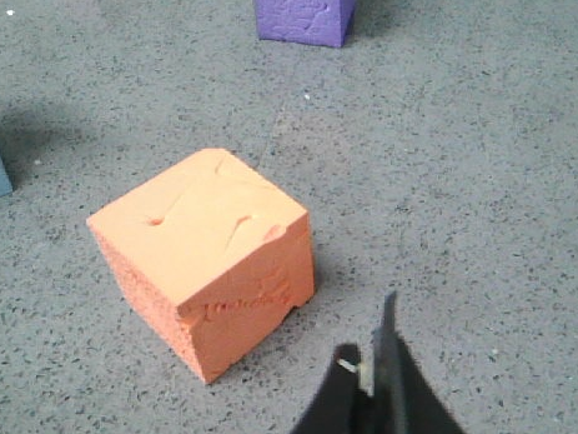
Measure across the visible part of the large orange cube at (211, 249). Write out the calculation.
Physical span ≈ 8.2 cm
Endpoints: (151, 179), (276, 325)
Apparent span = sqrt((276 - 151)^2 + (325 - 179)^2) = 192 px
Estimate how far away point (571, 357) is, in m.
0.270
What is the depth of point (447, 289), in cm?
29.2
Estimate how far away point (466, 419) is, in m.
0.250
